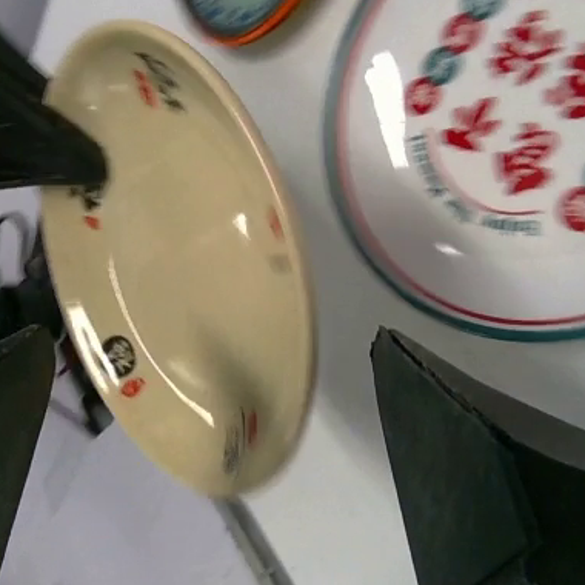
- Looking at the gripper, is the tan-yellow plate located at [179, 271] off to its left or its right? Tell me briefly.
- Easy: left.
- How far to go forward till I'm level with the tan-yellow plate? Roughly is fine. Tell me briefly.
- Still 0.05 m.
